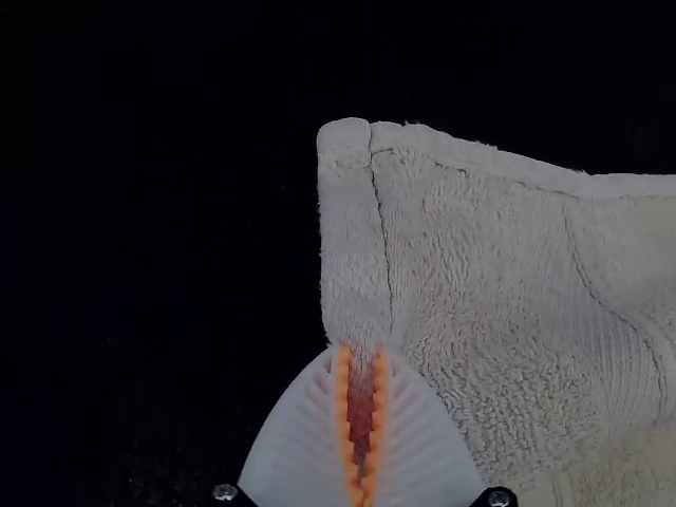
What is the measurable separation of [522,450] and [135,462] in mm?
136

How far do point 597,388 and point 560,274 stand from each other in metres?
0.037

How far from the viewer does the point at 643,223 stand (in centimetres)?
17.9

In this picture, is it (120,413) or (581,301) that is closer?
(581,301)

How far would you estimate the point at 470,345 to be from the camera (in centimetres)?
15.8

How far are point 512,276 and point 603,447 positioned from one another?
2.37 inches

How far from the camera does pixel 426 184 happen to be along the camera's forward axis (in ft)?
0.550

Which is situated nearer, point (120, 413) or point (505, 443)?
point (505, 443)

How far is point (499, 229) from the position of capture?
0.168 meters

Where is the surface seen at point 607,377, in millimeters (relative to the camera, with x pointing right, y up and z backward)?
(72, -34, -158)

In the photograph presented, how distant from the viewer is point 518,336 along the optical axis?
0.526 feet

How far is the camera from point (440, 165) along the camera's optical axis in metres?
0.171

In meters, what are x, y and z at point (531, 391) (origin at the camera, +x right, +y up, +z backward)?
(0.046, -0.036, -0.155)

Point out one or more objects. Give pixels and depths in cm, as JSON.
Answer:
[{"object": "towel", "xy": [475, 275], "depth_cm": 16.3}]

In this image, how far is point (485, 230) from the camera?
0.167m

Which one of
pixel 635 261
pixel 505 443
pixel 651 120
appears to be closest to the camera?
pixel 505 443

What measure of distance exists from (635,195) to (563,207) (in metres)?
0.032

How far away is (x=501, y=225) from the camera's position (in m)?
0.169
